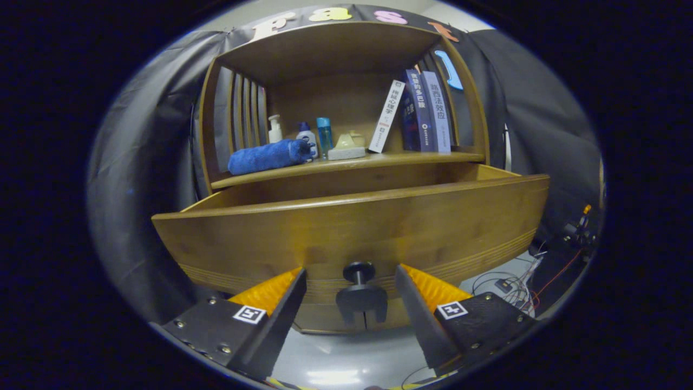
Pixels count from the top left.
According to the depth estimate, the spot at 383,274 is 147 millimeters from the camera.
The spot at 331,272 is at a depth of 144 millimeters.
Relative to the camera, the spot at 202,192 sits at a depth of 553 millimeters.
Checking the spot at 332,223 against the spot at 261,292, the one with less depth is the spot at 261,292.
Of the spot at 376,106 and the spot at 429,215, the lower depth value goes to the spot at 429,215.
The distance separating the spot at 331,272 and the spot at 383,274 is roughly 47 millimeters.
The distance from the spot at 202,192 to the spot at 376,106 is 793 millimeters.
